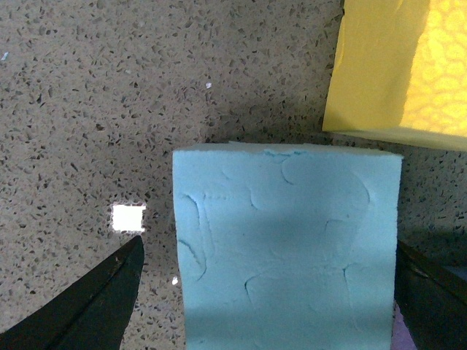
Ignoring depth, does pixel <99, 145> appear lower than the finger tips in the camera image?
No.
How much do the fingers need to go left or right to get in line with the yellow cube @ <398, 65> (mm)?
Right by 34 millimeters.
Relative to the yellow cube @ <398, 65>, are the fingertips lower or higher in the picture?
Lower.
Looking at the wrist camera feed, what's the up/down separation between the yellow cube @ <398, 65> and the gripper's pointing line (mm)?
Up by 58 millimeters.
